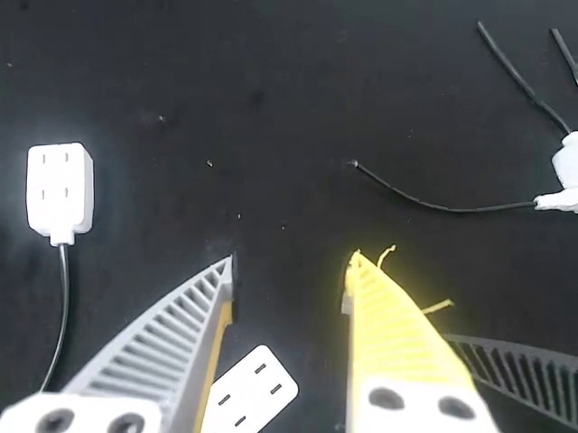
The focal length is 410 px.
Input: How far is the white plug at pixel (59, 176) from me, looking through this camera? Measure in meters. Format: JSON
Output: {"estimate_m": 0.238}
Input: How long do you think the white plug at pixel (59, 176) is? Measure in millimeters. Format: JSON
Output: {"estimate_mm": 59}
